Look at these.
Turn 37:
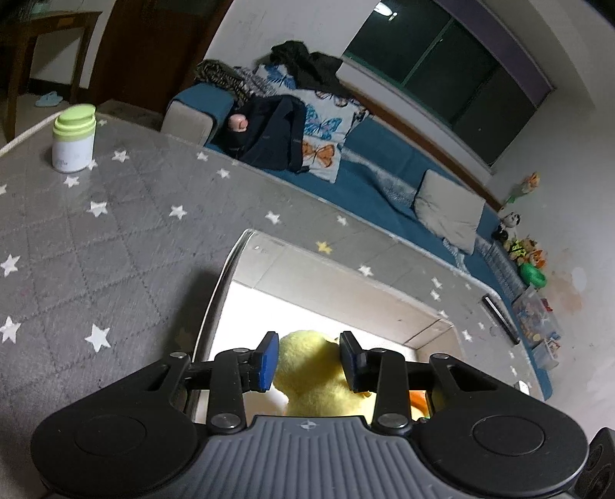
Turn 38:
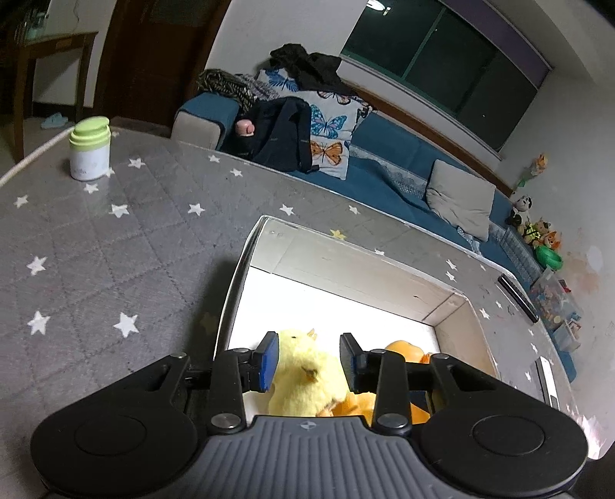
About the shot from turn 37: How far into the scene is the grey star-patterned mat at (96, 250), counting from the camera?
Approximately 221 mm.

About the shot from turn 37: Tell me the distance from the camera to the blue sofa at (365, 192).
Approximately 1612 mm.

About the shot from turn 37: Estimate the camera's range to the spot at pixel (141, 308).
Approximately 215 mm.

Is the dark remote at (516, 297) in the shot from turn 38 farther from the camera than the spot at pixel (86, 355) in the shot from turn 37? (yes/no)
Yes.

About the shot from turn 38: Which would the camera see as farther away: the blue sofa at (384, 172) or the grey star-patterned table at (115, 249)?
The blue sofa.

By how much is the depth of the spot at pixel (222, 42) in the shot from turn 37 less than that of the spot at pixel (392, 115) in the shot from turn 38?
597 mm.

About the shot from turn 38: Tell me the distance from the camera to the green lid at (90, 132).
Approximately 249 mm.

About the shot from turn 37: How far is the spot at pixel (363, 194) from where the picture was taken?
Approximately 1572 mm.

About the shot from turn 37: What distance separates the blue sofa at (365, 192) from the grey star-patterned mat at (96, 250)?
Approximately 1553 mm.

